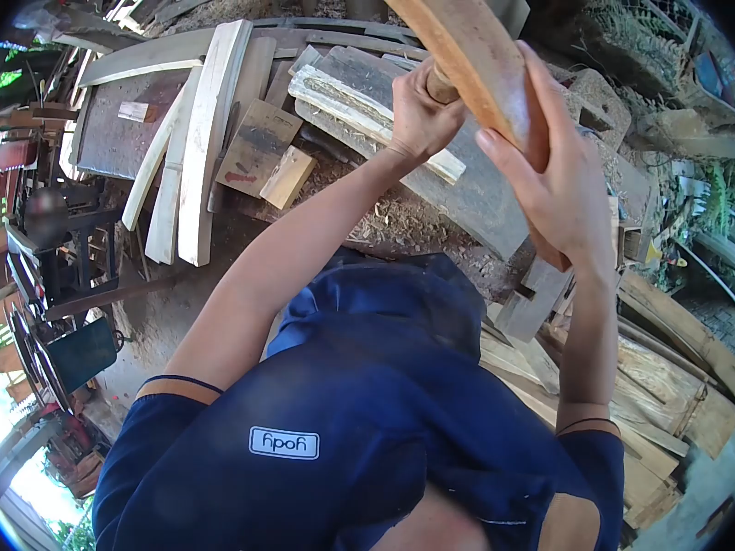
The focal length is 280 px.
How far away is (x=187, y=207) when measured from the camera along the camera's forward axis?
22.70 inches

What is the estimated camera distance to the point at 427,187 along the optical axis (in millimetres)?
424

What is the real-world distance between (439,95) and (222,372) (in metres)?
0.275

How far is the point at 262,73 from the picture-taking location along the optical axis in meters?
0.469

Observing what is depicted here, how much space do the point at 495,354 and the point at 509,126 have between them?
3.635 feet

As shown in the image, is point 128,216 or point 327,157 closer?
point 327,157

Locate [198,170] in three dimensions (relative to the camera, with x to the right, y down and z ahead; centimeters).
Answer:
(-38.3, -23.9, 52.7)

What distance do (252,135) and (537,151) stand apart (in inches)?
20.79

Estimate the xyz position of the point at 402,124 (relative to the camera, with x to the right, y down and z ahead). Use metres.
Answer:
(0.033, -0.143, 0.239)

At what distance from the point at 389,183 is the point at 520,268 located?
1.528 feet

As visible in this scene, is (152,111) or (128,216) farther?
(128,216)

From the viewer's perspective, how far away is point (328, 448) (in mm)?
130

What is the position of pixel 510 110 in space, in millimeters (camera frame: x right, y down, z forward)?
(93, -108, 144)

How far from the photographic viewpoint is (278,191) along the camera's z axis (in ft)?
1.818

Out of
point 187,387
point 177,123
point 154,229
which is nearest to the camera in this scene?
point 187,387

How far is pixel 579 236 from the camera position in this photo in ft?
0.503

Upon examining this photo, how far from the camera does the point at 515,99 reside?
0.461 ft

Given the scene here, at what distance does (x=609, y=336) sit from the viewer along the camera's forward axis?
18.0 cm

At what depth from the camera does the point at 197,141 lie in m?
0.501

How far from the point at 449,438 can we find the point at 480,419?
0.086 feet

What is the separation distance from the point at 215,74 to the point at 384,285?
0.583 metres

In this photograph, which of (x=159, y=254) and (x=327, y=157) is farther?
(x=159, y=254)

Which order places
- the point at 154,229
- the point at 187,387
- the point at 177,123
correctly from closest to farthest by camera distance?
the point at 187,387, the point at 177,123, the point at 154,229
